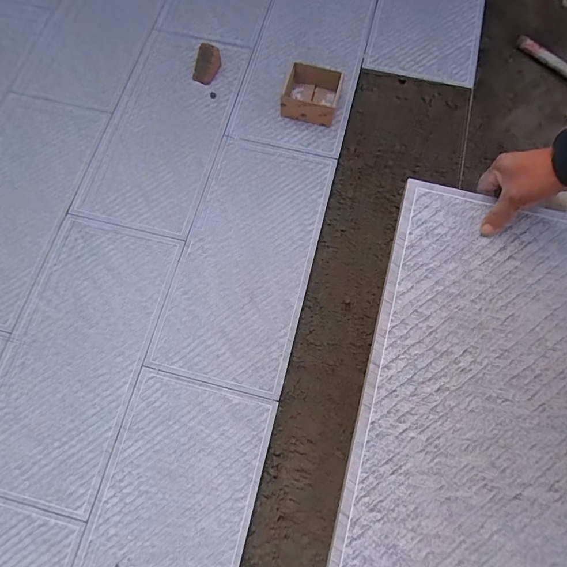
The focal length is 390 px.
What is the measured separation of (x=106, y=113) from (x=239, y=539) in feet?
3.433

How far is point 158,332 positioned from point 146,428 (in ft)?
0.650

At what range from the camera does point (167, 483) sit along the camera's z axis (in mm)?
762

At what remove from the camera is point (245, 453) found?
0.777m

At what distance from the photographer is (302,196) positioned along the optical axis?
0.962 m

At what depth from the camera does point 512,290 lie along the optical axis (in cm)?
51.2

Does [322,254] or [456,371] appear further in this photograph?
[322,254]

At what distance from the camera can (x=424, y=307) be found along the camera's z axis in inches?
20.09

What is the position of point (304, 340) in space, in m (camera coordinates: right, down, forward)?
(0.046, 0.125, 0.857)

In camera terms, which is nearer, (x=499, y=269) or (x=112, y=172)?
(x=499, y=269)

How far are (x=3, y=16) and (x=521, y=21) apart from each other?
1.576 metres

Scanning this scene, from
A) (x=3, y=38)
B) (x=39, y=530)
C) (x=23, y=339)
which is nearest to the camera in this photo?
(x=39, y=530)

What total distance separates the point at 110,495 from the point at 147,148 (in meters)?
0.798

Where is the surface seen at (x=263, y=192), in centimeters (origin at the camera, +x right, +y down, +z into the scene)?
(-4.9, -22.5, 97.0)

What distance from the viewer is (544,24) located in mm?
1285

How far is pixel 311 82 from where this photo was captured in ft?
3.361

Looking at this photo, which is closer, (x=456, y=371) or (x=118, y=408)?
(x=456, y=371)

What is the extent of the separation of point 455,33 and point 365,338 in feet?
3.063

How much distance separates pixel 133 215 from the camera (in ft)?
3.097

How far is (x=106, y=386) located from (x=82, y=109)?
72.7cm

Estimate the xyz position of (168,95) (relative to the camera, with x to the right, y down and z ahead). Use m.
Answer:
(-0.308, -0.502, 1.046)

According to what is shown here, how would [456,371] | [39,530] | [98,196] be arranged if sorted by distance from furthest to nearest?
1. [98,196]
2. [39,530]
3. [456,371]

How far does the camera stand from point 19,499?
2.486 ft
